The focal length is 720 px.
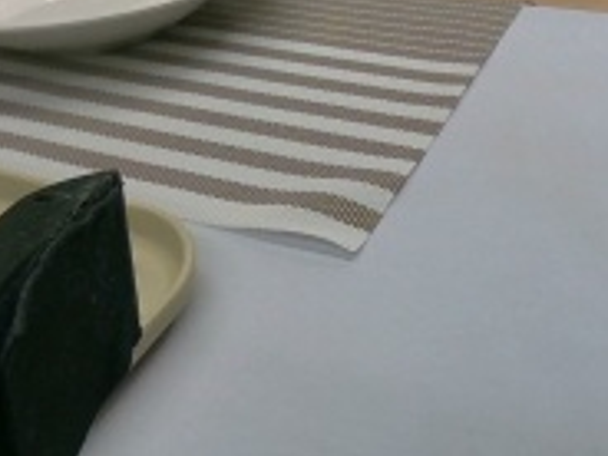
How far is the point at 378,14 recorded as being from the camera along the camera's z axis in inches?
15.58

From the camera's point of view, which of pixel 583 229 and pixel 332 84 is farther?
pixel 332 84

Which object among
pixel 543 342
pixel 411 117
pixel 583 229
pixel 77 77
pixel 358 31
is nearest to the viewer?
pixel 543 342

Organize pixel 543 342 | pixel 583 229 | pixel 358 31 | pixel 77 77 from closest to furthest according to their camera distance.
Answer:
pixel 543 342 → pixel 583 229 → pixel 77 77 → pixel 358 31

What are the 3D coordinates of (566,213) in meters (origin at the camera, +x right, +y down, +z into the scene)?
(0.090, -0.005, 0.239)

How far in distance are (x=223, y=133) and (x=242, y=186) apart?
41 millimetres

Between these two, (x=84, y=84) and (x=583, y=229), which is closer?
(x=583, y=229)

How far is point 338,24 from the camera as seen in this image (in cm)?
38.7

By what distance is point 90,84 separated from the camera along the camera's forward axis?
13.55 inches

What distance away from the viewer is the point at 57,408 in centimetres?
7.9

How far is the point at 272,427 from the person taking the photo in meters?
0.180

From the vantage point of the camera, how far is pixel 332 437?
176 millimetres

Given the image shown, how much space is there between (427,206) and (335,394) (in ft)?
0.286

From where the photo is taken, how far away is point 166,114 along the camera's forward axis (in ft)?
1.035

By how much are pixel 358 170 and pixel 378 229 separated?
37mm

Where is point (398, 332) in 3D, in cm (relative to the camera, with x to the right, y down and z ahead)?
(2.7, 2.9, 20.3)

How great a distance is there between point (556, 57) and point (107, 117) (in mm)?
210

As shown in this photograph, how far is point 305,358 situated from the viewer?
198 mm

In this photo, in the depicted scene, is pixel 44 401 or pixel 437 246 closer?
pixel 44 401

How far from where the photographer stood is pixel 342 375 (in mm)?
192

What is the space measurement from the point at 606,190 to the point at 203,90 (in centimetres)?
18.1

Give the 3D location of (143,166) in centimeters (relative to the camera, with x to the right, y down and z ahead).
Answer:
(-6.1, -2.3, 28.2)

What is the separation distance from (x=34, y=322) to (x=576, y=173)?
227 millimetres
